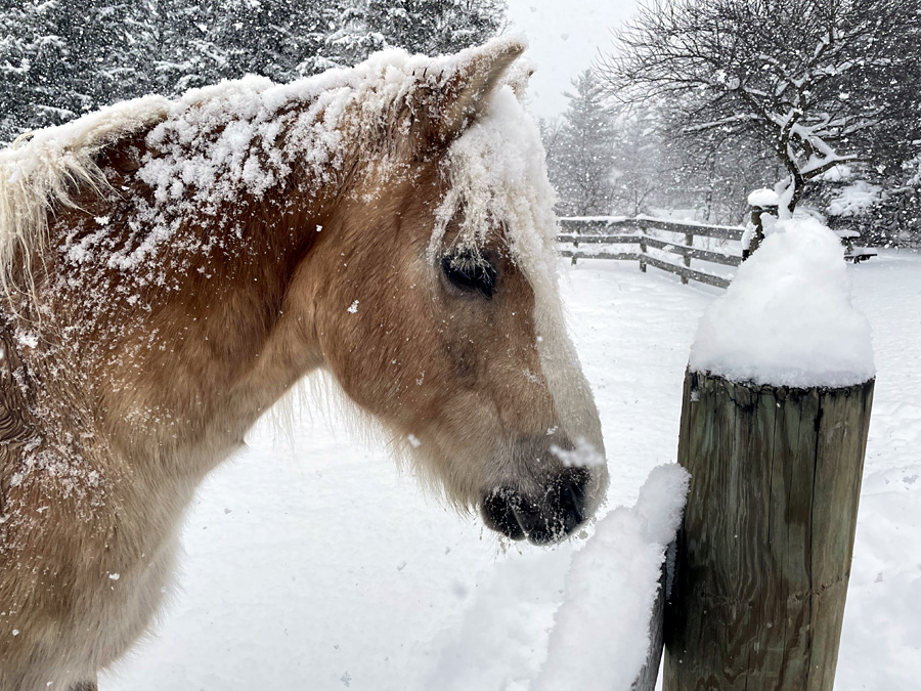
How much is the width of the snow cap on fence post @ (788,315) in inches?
8.7 inches
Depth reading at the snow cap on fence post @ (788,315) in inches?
34.5 inches
